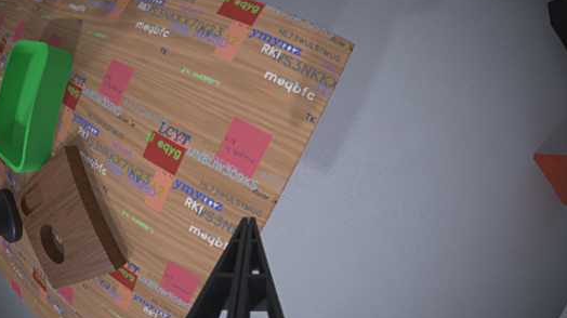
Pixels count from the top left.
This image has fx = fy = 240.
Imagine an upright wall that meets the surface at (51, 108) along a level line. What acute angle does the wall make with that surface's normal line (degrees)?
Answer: 90°
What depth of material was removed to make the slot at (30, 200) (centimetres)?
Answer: 1 centimetre
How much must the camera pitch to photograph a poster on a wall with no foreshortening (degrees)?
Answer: 87°
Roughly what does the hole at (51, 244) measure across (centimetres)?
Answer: 5 centimetres
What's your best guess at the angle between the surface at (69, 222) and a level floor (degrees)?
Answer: 0°
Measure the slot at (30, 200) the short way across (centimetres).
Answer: 3 centimetres
